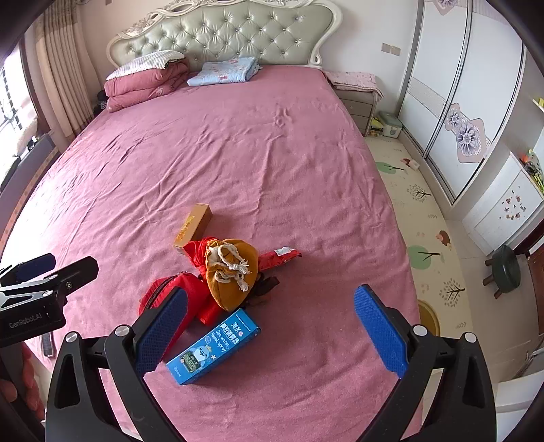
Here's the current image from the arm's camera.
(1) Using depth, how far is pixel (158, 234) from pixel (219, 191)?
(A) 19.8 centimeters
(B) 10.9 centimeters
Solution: (A)
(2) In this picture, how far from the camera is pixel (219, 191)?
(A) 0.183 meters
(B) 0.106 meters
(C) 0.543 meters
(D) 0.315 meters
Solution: (C)
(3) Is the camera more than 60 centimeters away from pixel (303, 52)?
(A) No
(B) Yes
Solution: (B)
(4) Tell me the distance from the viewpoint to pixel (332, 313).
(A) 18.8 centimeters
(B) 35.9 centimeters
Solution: (B)
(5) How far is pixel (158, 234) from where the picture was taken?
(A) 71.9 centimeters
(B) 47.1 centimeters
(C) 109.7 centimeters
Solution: (B)
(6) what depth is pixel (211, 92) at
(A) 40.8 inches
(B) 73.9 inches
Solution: (A)
